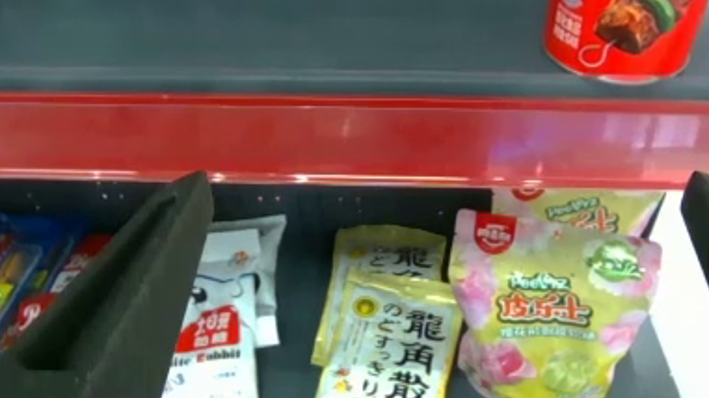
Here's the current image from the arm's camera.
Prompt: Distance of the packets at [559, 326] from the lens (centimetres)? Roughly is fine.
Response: ~53 cm

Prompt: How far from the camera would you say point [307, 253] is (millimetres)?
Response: ~767 mm

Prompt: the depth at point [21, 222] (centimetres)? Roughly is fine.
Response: ~77 cm

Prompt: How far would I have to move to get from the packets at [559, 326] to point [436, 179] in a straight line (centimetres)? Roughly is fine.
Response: ~32 cm

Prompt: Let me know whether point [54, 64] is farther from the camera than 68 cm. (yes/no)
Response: no

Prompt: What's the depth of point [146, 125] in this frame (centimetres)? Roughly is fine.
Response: ~27 cm

